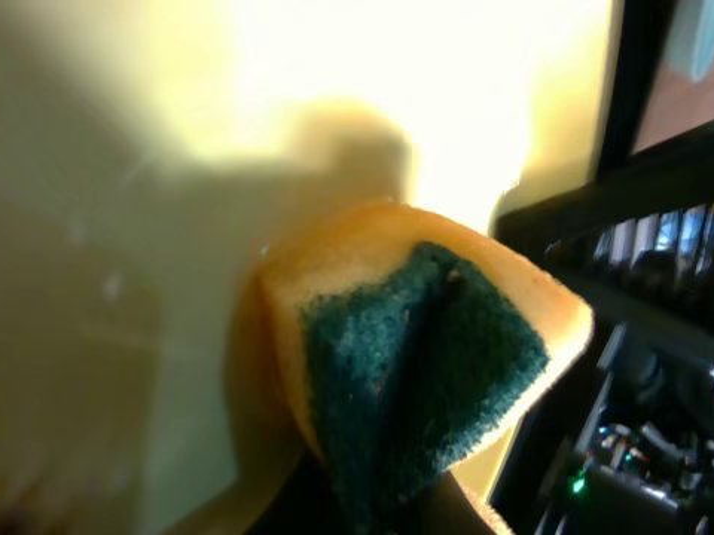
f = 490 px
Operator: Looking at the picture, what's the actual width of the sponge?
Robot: roughly 1.8 in
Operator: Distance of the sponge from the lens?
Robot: roughly 2.9 in
